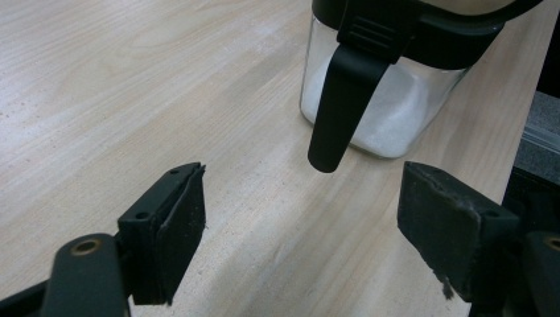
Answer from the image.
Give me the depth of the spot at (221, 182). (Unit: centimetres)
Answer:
About 15.4 centimetres.
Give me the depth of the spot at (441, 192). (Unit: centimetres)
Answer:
About 7.9 centimetres.
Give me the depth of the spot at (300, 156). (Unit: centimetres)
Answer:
About 16.7 centimetres.
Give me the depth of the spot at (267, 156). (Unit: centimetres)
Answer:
About 16.6 centimetres.
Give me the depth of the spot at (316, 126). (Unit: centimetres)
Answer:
About 12.9 centimetres.
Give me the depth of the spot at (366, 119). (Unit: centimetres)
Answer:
About 14.7 centimetres.
